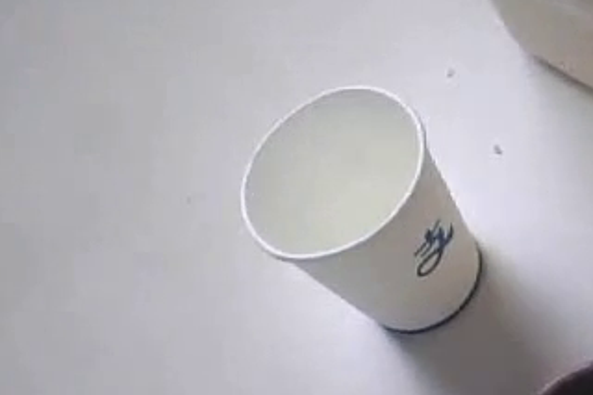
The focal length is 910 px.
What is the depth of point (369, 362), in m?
0.377
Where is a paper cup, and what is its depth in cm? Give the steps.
Location: (345, 199)
Edges: (304, 107), (404, 330)
Span in the image = √((404 - 304)² + (330 - 107)²) = 244 px
Real span ≈ 9.6 cm
Depth = focal length · real span / span in the image = 910 · 9.6 / 244 = 35.8 cm
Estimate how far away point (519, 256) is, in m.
0.366
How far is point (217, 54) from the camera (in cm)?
54.1
